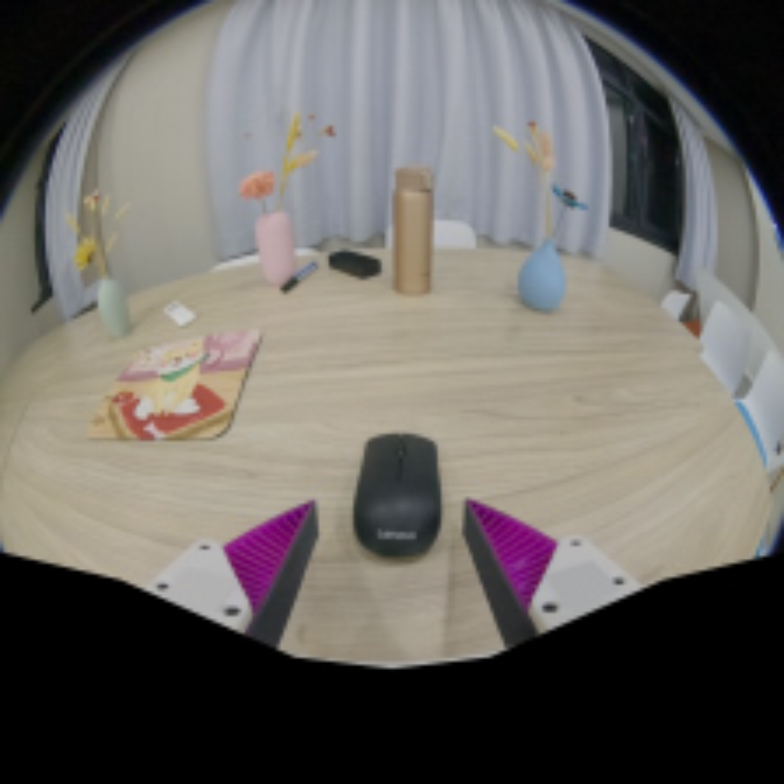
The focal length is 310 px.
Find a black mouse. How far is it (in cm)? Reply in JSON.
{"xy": [397, 488], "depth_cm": 19.0}
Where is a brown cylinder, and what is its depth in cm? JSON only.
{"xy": [411, 204], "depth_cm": 39.7}
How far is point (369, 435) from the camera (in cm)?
26.9
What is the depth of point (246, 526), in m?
0.196
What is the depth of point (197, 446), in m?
0.251
